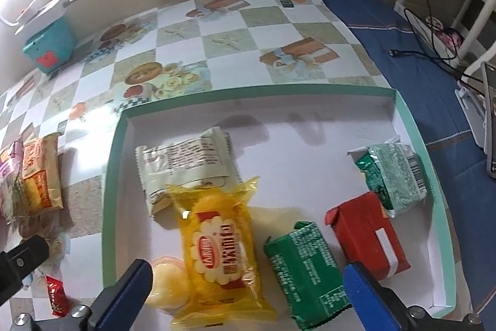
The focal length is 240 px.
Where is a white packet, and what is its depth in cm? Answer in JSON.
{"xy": [184, 162], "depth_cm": 18.6}
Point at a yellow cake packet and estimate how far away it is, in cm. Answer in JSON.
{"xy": [221, 249], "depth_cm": 13.9}
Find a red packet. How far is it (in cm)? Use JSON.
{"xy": [367, 233], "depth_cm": 15.5}
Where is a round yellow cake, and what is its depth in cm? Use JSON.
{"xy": [165, 286], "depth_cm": 14.3}
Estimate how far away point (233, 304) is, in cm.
13.5
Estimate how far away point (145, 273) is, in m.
0.098
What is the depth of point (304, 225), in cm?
16.2
